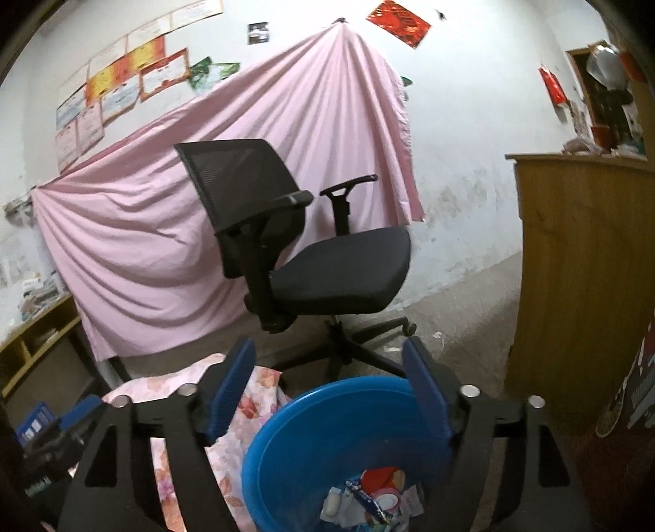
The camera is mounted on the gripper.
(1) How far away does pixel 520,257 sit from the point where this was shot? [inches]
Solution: around 53.3 inches
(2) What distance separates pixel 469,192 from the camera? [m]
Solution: around 1.196 metres
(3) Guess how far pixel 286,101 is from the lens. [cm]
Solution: around 88.5 centimetres
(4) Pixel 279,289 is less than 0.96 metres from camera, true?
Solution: yes
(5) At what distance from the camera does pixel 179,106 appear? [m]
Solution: around 0.746 metres
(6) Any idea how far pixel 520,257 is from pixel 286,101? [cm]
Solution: around 170.8 centimetres
